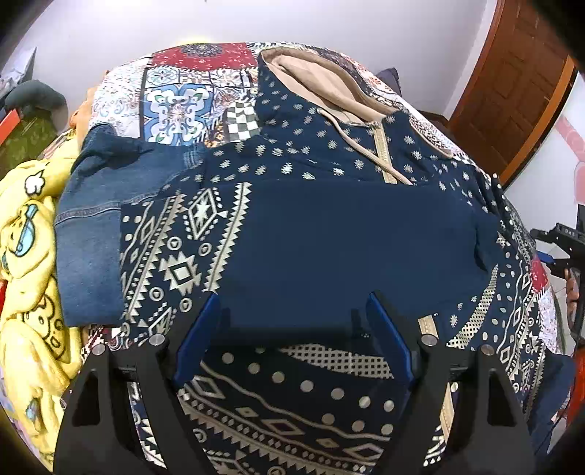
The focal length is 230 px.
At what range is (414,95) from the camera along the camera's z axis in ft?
4.403

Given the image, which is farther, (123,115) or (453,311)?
(123,115)

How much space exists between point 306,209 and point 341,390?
0.142 metres

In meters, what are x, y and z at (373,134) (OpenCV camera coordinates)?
(0.092, -0.117, 0.228)

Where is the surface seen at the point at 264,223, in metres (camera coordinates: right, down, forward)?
(-0.023, -0.011, 0.181)

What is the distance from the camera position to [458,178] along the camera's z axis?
23.7 cm

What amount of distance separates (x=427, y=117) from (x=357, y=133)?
1981mm

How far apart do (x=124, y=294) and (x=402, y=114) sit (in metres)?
0.339

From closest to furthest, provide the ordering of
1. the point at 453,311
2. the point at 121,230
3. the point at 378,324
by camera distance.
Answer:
the point at 378,324, the point at 453,311, the point at 121,230

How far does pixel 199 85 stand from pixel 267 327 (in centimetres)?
40.6

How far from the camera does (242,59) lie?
37.9 cm

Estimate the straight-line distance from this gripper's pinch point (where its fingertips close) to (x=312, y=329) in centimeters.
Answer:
3.3

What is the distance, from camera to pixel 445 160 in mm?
239

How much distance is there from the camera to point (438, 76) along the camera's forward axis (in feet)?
3.854

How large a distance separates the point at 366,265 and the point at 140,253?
192mm

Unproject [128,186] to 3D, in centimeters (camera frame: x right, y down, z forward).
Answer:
(-22.5, -6.8, 24.0)

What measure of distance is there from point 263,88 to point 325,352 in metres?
0.342

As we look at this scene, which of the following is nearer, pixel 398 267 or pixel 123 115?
pixel 398 267

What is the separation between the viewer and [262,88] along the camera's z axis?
286 mm

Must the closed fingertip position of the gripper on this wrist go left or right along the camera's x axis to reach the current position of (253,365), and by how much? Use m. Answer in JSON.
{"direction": "left", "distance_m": 0.026}

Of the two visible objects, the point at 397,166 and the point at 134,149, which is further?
the point at 134,149

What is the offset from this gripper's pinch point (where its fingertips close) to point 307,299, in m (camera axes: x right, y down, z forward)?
(0.010, 0.010, 0.024)

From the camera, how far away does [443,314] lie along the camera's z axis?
148 millimetres

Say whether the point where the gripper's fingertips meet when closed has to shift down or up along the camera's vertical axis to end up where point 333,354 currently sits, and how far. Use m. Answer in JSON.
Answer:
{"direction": "down", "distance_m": 0.043}

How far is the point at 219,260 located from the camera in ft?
0.542

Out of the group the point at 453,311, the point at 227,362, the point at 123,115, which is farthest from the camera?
the point at 123,115

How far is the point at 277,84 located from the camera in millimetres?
278
